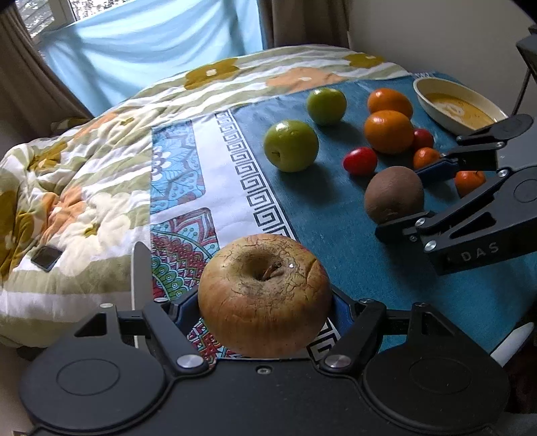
Operator: If the true camera distance of the wrinkled brownish apple were mistakenly recorded as the distance of the kiwi, would the recorded value for the kiwi be too low or too high?
Robot: too low
Operator: Suppose the camera were aimed squarely at the wrinkled brownish apple. Which way, left or right, should it pan to center the kiwi?
Robot: right
Operator: Which side edge of the frame is the kiwi closest to: right or left?
Robot: right
Operator: Which has less clearance from the photo's top edge, the wrinkled brownish apple or the kiwi?
Robot: the kiwi
